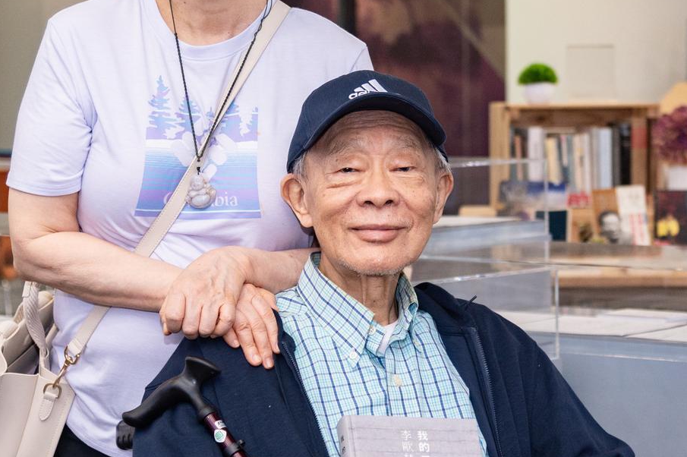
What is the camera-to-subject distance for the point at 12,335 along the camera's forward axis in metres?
2.21

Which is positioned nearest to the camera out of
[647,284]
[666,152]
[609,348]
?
[609,348]

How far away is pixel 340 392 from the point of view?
2012mm

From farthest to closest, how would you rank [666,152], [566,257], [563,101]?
[563,101], [666,152], [566,257]

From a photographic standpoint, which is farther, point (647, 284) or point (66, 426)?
point (647, 284)

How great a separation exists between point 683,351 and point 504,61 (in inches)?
413

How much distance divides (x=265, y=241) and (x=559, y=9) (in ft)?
24.1

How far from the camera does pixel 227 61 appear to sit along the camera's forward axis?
2.11m

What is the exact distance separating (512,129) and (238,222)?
5.32 m

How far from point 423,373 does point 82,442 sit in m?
0.49

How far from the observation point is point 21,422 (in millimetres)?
2182

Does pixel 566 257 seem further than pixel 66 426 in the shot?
Yes

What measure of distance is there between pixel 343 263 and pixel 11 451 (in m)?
0.56

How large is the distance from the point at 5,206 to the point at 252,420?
23.3 feet

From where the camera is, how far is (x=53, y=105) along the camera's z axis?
6.74ft

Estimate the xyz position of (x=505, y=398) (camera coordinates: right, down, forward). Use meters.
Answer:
(0.23, 0.24, 2.09)

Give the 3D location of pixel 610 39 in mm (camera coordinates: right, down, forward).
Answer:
(1622, -1154, 9050)

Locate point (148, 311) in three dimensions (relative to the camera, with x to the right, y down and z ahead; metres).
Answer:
(-0.26, 0.11, 2.08)

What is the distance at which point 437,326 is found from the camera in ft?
7.05

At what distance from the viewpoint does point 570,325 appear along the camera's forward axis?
9.96 ft

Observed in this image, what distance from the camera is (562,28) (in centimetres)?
920

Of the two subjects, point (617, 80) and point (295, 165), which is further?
point (617, 80)

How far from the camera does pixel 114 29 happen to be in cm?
209
